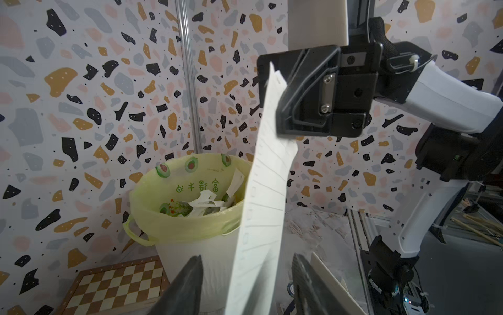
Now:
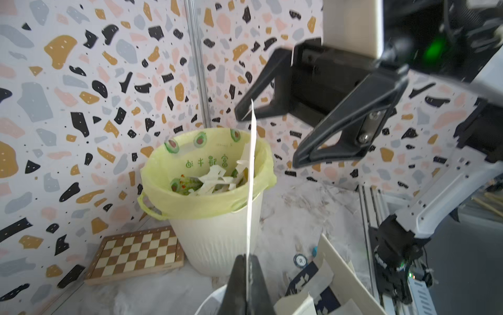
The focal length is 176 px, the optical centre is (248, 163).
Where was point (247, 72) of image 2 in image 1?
[237, 104]
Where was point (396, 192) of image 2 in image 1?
[383, 215]
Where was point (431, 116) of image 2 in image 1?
[404, 143]
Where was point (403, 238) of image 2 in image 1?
[392, 259]
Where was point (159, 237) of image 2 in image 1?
[143, 269]
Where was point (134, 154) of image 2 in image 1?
[123, 180]
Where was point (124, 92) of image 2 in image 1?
[118, 120]
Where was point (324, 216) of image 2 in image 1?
[316, 241]
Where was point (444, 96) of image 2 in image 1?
[412, 125]
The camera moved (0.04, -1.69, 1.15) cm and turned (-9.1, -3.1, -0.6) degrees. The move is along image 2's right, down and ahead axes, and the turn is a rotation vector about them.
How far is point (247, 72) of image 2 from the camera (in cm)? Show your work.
In image 1: (237, 104)
Lens distortion: small, but non-square pixels can throw off triangulation
Depth ≈ 70.5 cm
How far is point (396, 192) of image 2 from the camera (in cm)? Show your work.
In image 1: (383, 215)
Lens distortion: small
Corrected for the turn = (383, 215) rotated by (9.1, 3.1, 0.6) degrees = (393, 189)
Parallax in x = 393 − 396 = -3 px, too small to triangulate
Depth ≈ 69.6 cm
